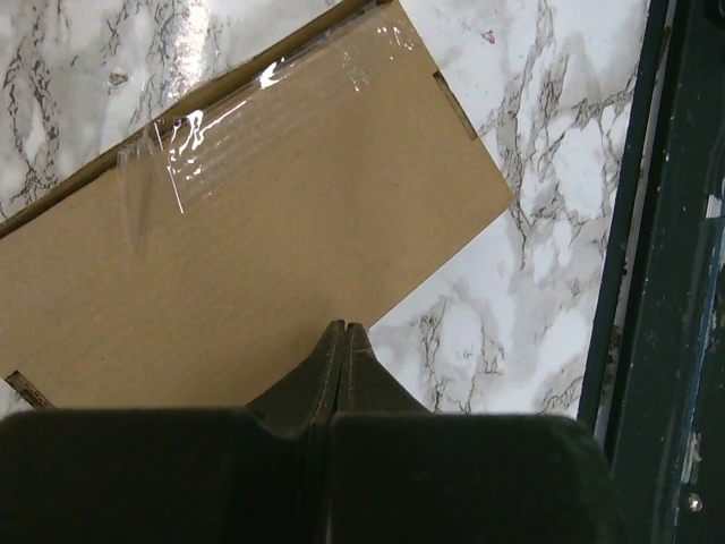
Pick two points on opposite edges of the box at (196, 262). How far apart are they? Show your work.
Physical size ≈ 17.6 cm
Opposite edges: (11, 378), (455, 101)
Size in the image = √((455 - 11)² + (378 - 101)²) = 523 px
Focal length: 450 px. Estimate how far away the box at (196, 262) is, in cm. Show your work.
Distance = focal length × physical size / size in the image = 450 × 17.6 / 523 = 15.1 cm
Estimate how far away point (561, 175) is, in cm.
25.8
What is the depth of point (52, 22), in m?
0.171
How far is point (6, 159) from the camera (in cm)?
16.8
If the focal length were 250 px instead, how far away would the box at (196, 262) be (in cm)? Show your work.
Distance = focal length × physical size / size in the image = 250 × 17.6 / 523 = 8.4 cm
